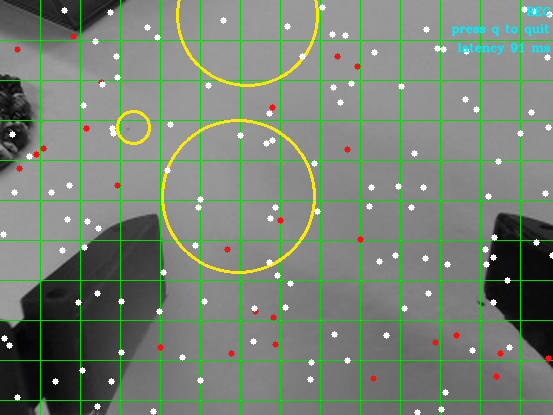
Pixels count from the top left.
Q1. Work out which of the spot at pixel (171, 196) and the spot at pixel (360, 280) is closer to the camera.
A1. The spot at pixel (360, 280).

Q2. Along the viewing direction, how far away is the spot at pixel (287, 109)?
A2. 18.6cm.

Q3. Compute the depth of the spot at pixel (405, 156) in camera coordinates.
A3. 16.8cm.

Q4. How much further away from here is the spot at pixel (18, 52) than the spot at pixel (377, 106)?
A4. 3.4cm.

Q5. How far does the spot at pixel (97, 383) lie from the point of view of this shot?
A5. 6.7cm.

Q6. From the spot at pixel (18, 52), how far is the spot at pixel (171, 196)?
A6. 14.3cm.

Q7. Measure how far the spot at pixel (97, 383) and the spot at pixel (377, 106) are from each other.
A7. 16.5cm.

